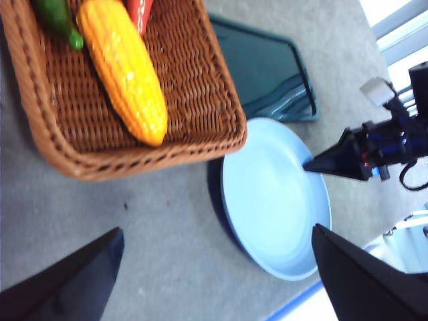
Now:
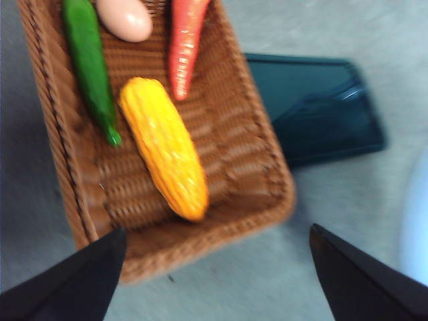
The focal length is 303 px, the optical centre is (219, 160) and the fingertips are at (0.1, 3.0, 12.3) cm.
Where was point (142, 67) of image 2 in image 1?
out of view
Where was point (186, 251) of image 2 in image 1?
[150, 161]
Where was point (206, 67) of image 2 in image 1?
[165, 9]
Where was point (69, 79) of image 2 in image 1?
out of view
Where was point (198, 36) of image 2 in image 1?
out of view
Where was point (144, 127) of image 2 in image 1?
[105, 42]
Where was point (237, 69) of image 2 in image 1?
[196, 11]
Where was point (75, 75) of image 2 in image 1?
out of view
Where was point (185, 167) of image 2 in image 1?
[147, 88]
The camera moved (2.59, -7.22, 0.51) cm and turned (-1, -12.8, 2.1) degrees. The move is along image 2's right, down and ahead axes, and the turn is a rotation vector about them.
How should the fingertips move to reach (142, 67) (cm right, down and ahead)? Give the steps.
In image 1: out of view, so can't triangulate
Estimated depth: about 33.2 cm
Right of the camera = (x - centre x) * depth / focal length = (142 - 219) * 33.2 / 303 = -8.4 cm
Down from the camera = (y - centre y) * depth / focal length = (67 - 160) * 33.2 / 303 = -10.2 cm
Offset = (right, down, depth) - fingertips = (-8.4, -10.2, 33.2) - (0.1, 3.0, 12.3) = (-8.5, -13.2, 20.9) cm
Between the fingers? no
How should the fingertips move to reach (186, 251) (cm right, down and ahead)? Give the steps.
In image 1: (150, 161)
Lens distortion: small
Without the rotation = (150, 161) rotated by (1, 12.8, -2.1) degrees = (219, 157)
Parallax in y = 157 - 251 = -94 px
Pixels from centre = 157 - 160 = -3 px
Depth = (focal length * move down - pixels from centre * move ahead) / parallax = (303 * (-7.22) - (-3) * 0.51) / (-94) = (-2187.66 - (-1.53)) / (-94) = -2186.13 / (-94) = 23.3 cm
Right of the camera = (x - centre x) * depth / focal length = (186 - 219) * 23.3 / 303 = -2.5 cm
Down from the camera = (y - centre y) * depth / focal length = (251 - 160) * 23.3 / 303 = 7.0 cm
Offset = (right, down, depth) - fingertips = (-2.5, 7.0, 23.3) - (0.1, 3.0, 12.3) = (-2.6, 4.0, 11.0) cm
Between the fingers? no
